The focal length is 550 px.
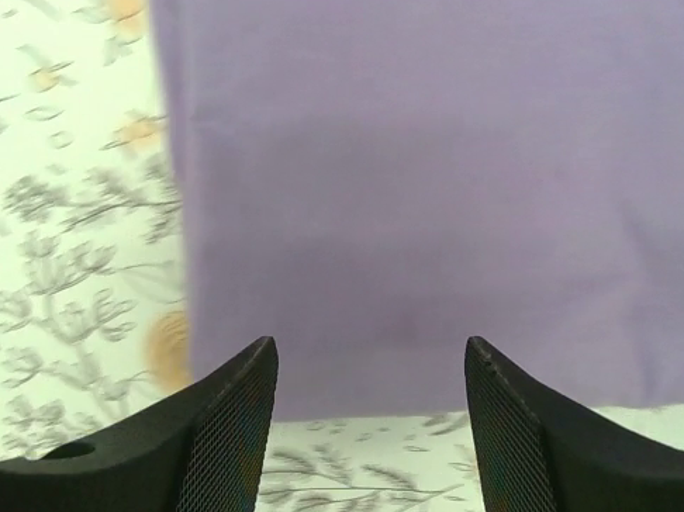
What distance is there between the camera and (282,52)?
0.22m

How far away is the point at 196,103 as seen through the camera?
0.22 metres

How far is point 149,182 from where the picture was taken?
0.737 feet

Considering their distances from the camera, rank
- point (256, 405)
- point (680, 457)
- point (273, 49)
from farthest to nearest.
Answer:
point (273, 49), point (256, 405), point (680, 457)

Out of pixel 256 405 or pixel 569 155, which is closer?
pixel 256 405

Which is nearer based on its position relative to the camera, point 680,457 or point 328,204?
point 680,457

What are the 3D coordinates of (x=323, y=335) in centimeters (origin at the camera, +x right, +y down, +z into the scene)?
(-0.8, 3.4, 23.4)

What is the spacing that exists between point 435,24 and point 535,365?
5.95 inches

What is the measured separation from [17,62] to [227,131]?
8.1cm

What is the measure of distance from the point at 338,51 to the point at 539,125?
89 mm

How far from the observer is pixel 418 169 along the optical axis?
230mm

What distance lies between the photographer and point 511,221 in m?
0.23

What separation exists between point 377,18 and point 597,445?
19.3cm

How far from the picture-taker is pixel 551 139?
0.23 metres

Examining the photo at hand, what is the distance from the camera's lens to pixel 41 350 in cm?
22.9

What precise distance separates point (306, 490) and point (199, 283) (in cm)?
10.2

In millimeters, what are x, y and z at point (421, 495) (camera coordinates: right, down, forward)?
(36, 109, 244)

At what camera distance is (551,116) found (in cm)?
23.0

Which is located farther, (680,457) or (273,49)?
(273,49)

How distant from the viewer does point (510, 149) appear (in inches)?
9.09

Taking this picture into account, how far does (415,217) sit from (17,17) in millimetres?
170

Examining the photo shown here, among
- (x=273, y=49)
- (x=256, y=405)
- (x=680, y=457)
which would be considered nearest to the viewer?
(x=680, y=457)

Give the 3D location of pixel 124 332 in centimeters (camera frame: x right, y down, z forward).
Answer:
(-8.9, 3.2, 23.0)
